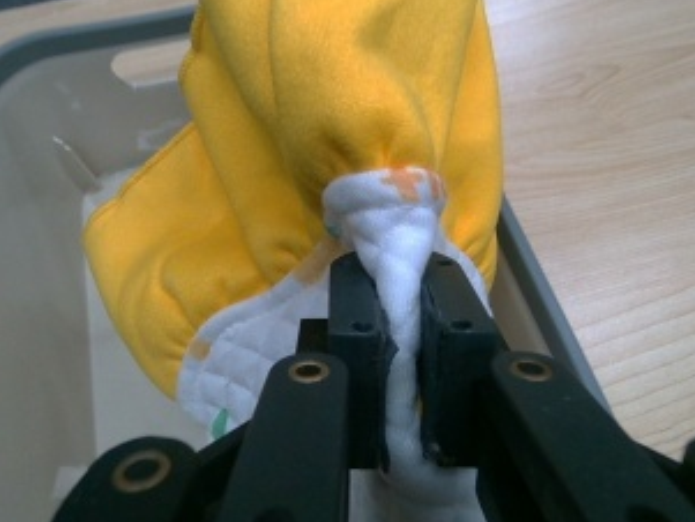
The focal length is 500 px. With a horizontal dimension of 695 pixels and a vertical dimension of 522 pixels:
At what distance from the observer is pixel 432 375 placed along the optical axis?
8.0cm

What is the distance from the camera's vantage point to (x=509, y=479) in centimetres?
6.9

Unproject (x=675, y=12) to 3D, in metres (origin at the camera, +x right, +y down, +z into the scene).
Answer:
(0.229, -0.173, 0.352)

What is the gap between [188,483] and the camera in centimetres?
5.6

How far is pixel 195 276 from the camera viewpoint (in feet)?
0.466

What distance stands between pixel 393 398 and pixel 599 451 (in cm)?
3.5

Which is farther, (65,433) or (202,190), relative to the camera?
(65,433)

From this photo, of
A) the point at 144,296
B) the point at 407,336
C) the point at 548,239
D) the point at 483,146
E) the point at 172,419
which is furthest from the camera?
the point at 548,239

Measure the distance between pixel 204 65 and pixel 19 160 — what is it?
14.9 centimetres

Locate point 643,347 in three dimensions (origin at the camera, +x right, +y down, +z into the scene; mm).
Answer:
(145, 42, 246)

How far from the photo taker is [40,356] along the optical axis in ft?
0.663

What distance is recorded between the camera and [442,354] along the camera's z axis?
0.077m

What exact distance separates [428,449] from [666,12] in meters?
0.398

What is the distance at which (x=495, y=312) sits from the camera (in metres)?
0.192

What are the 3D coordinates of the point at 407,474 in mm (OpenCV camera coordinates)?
(10, 35, 82)

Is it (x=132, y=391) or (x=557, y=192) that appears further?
(x=557, y=192)

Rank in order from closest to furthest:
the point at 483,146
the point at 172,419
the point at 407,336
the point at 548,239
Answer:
1. the point at 407,336
2. the point at 483,146
3. the point at 172,419
4. the point at 548,239

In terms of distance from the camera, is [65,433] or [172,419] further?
[172,419]

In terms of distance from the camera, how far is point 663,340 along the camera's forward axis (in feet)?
0.813

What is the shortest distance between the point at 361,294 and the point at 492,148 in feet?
0.214

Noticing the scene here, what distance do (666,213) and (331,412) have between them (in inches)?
11.20

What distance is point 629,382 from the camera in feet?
0.784

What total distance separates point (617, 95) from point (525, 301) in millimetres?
218
